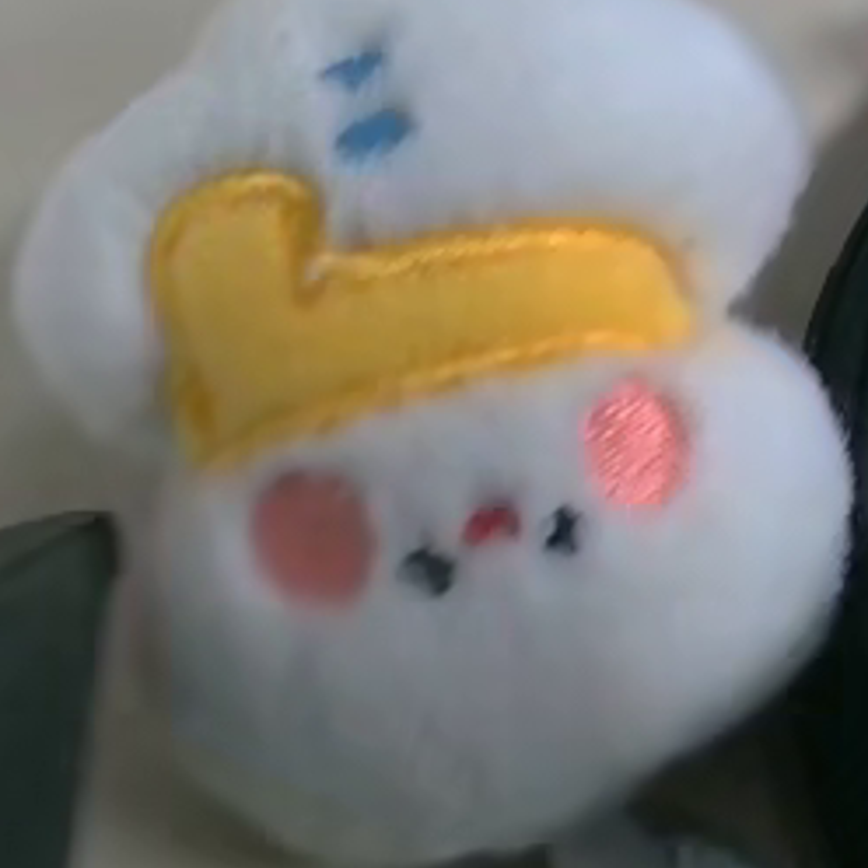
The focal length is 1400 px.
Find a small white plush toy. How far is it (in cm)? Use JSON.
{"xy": [400, 267], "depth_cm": 9.3}
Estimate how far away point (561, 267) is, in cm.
9.3
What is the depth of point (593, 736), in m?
0.090
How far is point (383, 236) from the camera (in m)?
0.094
